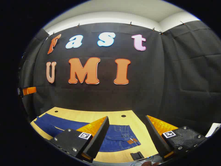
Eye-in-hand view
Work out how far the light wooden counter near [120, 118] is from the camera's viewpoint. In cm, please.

Depth: 62.5 centimetres.

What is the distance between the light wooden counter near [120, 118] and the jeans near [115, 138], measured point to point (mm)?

301 millimetres or so.

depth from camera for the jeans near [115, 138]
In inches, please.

Depth: 13.1 inches.

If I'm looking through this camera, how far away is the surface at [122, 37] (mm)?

700 millimetres from the camera.

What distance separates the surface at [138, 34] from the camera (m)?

Looks like 0.695 metres.

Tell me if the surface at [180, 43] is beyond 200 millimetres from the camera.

Yes

